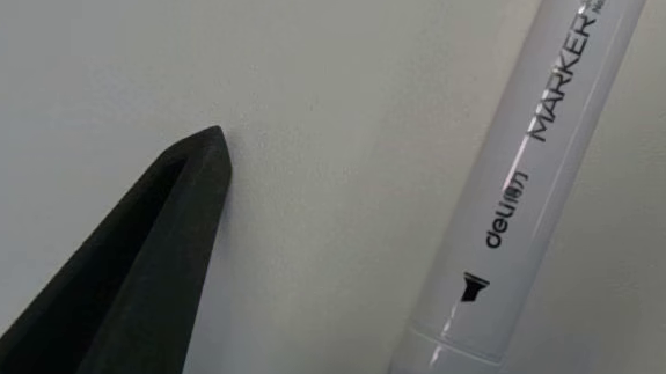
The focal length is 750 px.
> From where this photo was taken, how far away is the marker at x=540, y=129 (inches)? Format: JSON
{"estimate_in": 4.5}
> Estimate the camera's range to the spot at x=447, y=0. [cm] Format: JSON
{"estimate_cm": 13.2}
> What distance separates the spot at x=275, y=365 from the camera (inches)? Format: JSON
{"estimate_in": 5.2}
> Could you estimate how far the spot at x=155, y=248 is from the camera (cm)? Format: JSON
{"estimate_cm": 9.5}
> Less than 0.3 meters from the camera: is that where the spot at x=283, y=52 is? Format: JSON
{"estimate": true}
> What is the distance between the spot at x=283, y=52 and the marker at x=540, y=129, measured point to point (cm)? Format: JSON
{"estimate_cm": 4.9}
